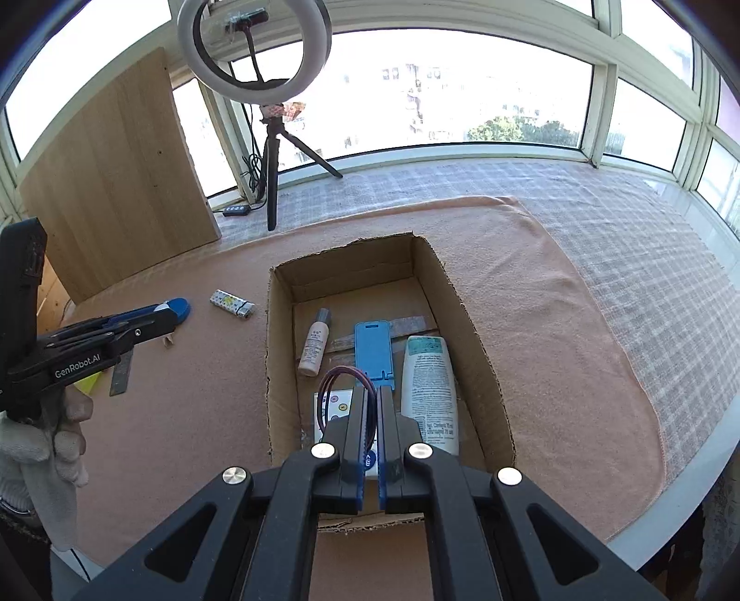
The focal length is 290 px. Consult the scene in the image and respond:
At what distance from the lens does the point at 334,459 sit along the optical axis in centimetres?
7.5

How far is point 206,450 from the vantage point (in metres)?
0.250

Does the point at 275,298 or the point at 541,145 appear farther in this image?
the point at 541,145

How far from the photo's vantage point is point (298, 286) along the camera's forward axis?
32.6cm

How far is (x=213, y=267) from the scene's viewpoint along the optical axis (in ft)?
1.389

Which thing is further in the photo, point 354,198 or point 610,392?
point 354,198

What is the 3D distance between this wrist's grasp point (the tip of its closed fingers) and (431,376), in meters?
0.120

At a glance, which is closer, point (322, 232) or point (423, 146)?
point (322, 232)

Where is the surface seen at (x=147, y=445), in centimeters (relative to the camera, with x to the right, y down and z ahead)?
(-28.3, 15.8, 25.4)

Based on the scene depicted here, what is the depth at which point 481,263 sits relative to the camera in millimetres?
353

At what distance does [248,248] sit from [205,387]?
9.63 inches

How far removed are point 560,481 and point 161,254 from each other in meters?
0.726

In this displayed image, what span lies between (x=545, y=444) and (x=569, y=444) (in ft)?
0.093

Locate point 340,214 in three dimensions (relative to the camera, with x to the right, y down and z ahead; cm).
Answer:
(-5.2, -17.8, 45.5)

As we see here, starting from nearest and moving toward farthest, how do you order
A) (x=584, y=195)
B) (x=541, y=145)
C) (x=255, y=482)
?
(x=255, y=482) < (x=584, y=195) < (x=541, y=145)

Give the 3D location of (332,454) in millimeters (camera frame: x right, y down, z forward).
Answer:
(-11, 38, 76)

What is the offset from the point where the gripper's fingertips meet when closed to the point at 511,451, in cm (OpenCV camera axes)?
(9.7, 5.4, 3.8)

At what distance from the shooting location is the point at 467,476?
0.071m

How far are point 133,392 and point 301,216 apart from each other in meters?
0.404

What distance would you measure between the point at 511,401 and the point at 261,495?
250 mm

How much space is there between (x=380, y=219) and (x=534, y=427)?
1.177 ft

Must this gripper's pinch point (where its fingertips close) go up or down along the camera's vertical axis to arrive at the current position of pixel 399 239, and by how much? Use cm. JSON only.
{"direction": "up", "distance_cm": 12.6}

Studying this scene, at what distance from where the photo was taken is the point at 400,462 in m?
0.076

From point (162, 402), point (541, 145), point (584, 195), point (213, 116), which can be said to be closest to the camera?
point (162, 402)

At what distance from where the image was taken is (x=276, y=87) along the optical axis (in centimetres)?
29.1

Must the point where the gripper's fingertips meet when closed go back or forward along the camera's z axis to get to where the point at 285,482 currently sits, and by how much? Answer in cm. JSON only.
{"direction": "back", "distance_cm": 6.6}

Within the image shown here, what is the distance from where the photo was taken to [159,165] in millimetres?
346
